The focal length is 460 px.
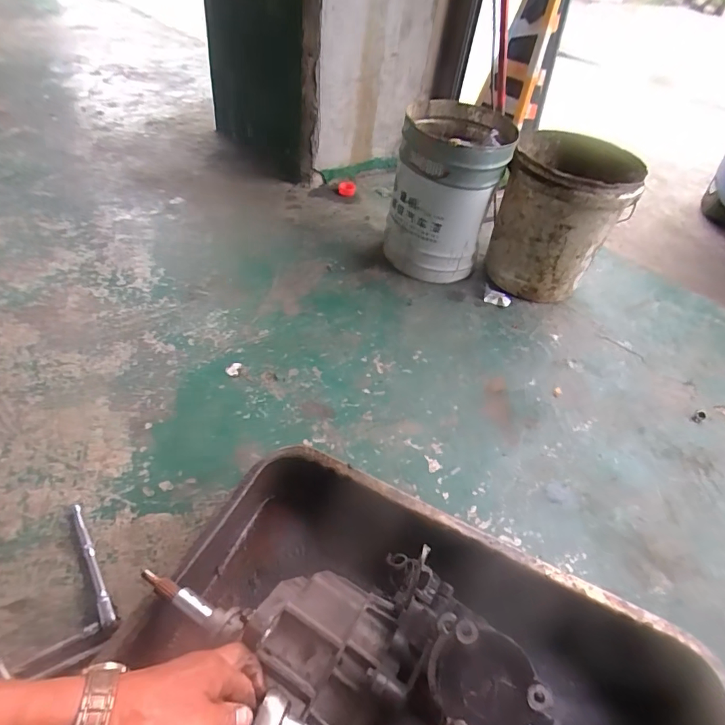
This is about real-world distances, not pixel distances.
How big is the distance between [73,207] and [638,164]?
1372mm

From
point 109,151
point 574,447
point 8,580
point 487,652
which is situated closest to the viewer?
point 487,652

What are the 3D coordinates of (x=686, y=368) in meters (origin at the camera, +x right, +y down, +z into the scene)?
(0.726, 0.014, 1.023)

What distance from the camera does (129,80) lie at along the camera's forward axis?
1.74 m

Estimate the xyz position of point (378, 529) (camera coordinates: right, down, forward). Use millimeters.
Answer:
(22, 235, 642)

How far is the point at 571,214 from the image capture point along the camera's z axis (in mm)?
940

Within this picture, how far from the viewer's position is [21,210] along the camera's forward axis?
1212mm

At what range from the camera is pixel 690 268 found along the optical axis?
158.2 cm

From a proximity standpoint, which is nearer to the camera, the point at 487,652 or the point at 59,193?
the point at 487,652

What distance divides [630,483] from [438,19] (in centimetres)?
143.8

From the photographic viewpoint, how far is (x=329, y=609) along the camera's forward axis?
0.43 meters

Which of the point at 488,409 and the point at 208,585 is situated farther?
the point at 488,409

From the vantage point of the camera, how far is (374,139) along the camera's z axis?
68.15 inches

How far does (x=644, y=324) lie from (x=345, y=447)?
83.3 cm

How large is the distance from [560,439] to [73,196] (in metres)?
1.37

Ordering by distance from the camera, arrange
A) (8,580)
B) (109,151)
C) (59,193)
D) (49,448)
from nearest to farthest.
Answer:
1. (8,580)
2. (49,448)
3. (59,193)
4. (109,151)

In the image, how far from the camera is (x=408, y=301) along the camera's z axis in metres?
1.07

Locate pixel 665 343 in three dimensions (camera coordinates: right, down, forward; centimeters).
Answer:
(71.7, -4.6, 107.9)

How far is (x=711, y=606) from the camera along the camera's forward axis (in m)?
0.65

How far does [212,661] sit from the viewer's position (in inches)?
13.42

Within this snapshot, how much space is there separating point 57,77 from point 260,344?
1531 millimetres

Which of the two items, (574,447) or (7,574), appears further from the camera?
(574,447)

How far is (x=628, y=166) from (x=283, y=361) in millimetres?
821
